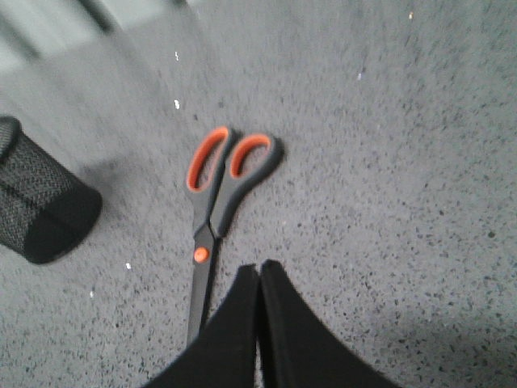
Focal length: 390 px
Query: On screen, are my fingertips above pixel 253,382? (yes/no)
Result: Yes.
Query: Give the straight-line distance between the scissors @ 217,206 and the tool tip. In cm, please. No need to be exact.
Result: Distance is 17 cm.
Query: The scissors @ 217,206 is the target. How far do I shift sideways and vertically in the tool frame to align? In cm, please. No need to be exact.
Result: It's 3 cm to the left and 4 cm down in the gripper's frame.
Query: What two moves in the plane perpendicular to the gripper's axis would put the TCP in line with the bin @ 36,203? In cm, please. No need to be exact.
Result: To center the bin @ 36,203 on the tool axis, the gripper moves 17 cm to the left and 5 cm down.
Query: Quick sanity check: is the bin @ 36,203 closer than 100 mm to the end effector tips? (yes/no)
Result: no
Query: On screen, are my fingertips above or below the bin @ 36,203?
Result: In the picture, the fingertips are below the bin @ 36,203.
